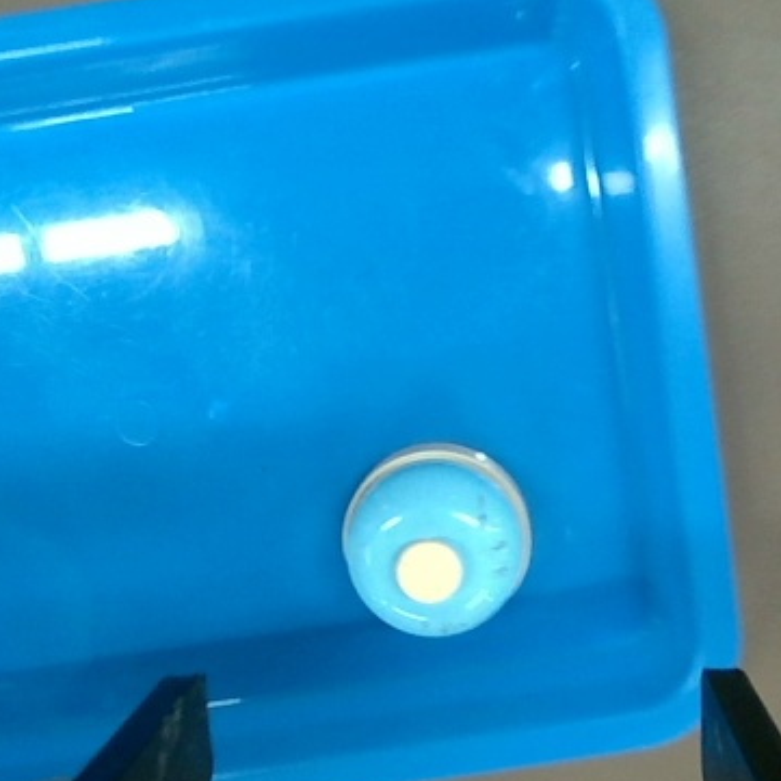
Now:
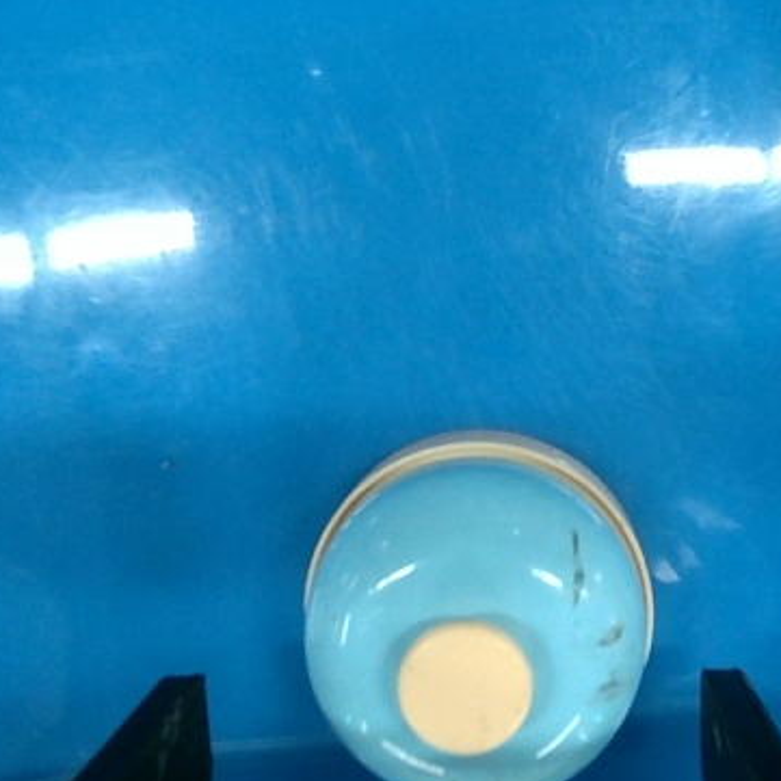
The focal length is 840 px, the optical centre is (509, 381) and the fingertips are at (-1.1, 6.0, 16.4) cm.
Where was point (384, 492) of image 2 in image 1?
[383, 480]
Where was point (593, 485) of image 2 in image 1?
[493, 468]
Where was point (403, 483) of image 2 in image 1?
[393, 475]
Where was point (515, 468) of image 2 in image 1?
[453, 464]
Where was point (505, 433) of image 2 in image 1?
[447, 444]
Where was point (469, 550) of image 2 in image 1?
[428, 507]
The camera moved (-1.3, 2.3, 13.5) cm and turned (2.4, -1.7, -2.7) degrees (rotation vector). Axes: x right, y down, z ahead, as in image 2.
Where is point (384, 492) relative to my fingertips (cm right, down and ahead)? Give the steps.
Match in image 1: (383, 480)
Lens distortion: small, but the shift is too small to rely on once the turn is undone
Depth by eye ≈ 14.6 cm
Right of the camera = (x - centre x) * depth / focal length = (384 - 509) * 14.6 / 840 = -2.2 cm
Down from the camera = (y - centre y) * depth / focal length = (492 - 381) * 14.6 / 840 = 1.9 cm
Offset = (right, down, depth) - fingertips = (-2.2, 1.9, 14.6) - (-1.1, 6.0, 16.4) = (-1.1, -4.1, -1.8) cm
Would the fingertips close on that exact spot? no
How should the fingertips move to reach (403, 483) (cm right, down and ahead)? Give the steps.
Match in image 1: (393, 475)
Lens distortion: small, but the shift is too small to rely on once the turn is undone
Depth by eye ≈ 14.5 cm
Right of the camera = (x - centre x) * depth / focal length = (403 - 509) * 14.5 / 840 = -1.8 cm
Down from the camera = (y - centre y) * depth / focal length = (483 - 381) * 14.5 / 840 = 1.8 cm
Offset = (right, down, depth) - fingertips = (-1.8, 1.8, 14.5) - (-1.1, 6.0, 16.4) = (-0.7, -4.2, -1.9) cm
Would the fingertips close on that exact spot? no
